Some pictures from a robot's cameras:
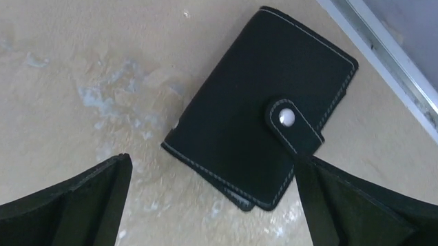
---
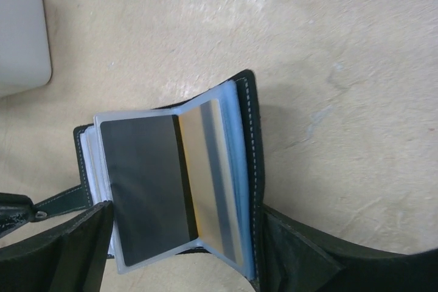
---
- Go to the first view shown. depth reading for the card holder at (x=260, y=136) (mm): 173
